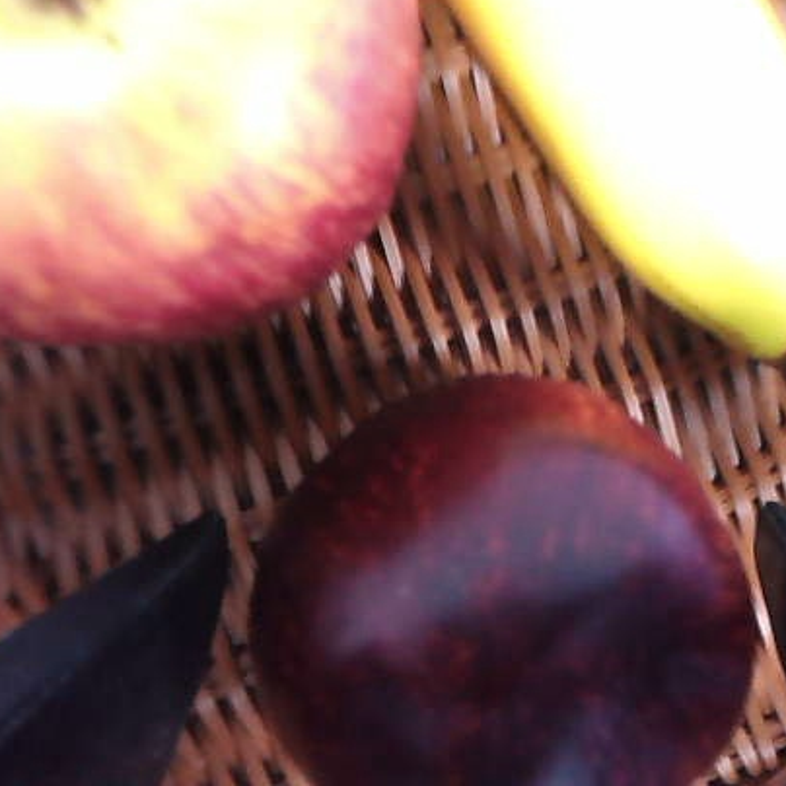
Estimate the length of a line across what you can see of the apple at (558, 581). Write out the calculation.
Actual span: about 5.7 cm
Edge pixels: (255, 581), (744, 581)
Span in pixels = 744 - 255 = 489 px
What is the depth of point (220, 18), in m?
0.084
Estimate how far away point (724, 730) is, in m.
0.099
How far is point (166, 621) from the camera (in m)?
0.103
